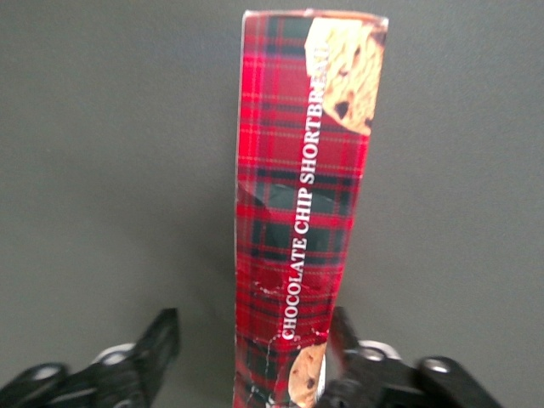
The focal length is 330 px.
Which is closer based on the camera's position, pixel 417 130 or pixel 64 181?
pixel 417 130

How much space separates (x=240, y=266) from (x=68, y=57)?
163 millimetres

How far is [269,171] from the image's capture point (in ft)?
0.37

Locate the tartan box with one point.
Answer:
(302, 195)

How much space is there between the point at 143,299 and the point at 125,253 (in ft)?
0.11

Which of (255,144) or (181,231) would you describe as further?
(181,231)

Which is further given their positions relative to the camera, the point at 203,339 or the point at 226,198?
the point at 203,339

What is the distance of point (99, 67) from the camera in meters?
0.19

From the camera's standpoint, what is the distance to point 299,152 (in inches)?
4.35

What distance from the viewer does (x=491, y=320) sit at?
20.5 cm

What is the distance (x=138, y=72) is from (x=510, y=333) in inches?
10.84

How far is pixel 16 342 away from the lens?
247 mm

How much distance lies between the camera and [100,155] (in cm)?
20.2

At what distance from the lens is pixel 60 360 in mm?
246

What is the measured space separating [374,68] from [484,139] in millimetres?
112

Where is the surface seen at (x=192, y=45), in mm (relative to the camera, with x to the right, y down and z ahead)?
(-45, -90, 181)

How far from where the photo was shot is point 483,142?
17.9 centimetres

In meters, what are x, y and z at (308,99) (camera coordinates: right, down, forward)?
(0.011, -0.035, 0.105)
